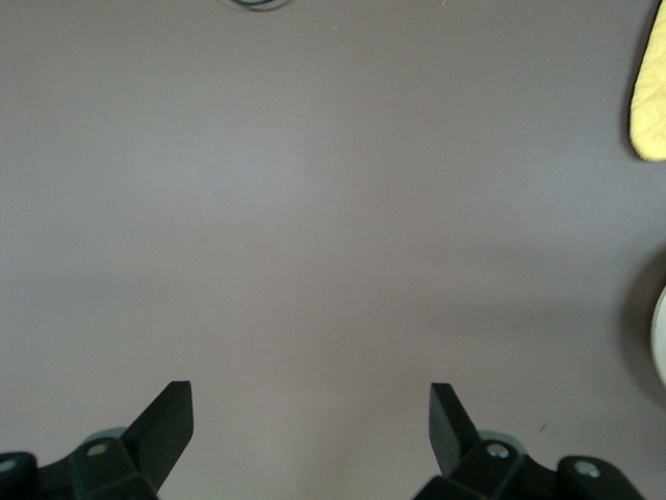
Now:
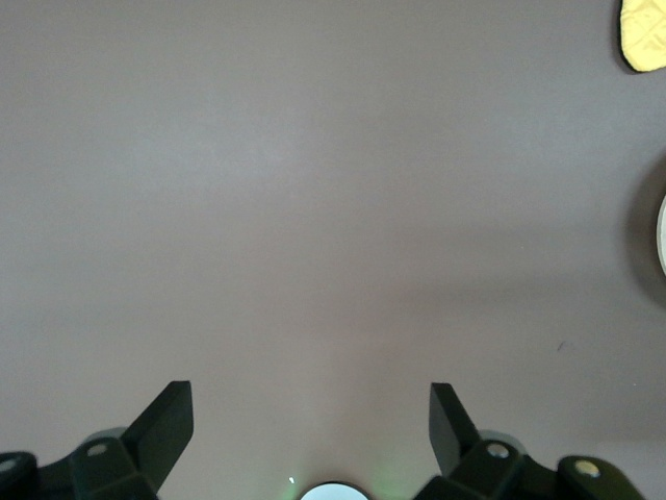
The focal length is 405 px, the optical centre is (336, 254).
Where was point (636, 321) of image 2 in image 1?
[625, 411]
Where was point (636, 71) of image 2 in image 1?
[643, 159]
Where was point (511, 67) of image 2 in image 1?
[517, 140]
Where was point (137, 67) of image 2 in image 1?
[147, 101]
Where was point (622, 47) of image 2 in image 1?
[631, 134]
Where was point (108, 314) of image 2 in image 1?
[89, 338]
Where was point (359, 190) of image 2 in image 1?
[352, 245]
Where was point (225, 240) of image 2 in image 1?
[213, 279]
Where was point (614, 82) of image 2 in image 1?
[620, 167]
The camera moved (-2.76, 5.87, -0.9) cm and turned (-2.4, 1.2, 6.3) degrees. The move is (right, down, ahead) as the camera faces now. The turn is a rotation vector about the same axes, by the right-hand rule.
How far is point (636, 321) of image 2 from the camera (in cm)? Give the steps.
In image 1: (625, 411)
Lens distortion: small
Corrected for the turn = (625, 411) rotated by (2.4, -1.2, -6.3) degrees = (623, 359)
Disparity in y = 359 - 321 = 38 px
Pixels from centre = 359 - 254 = 105 px
Depth = (focal length · move down - pixels from centre · move ahead) / disparity = (405 · 5.87 - 105 · (-0.9)) / 38 = (2377.35 - (-94.5)) / 38 = 2471.85 / 38 = 65.0 cm
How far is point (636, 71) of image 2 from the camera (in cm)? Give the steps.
In image 1: (643, 159)
Lens distortion: small
Corrected for the turn = (643, 159) rotated by (2.4, -1.2, -6.3) degrees = (620, 110)
Disparity in y = 110 - 71 = 39 px
Pixels from centre = 110 - 254 = -144 px
Depth = (focal length · move down - pixels from centre · move ahead) / disparity = (405 · 5.87 - (-144) · (-0.9)) / 39 = (2377.35 - 129.6) / 39 = 2247.75 / 39 = 57.6 cm
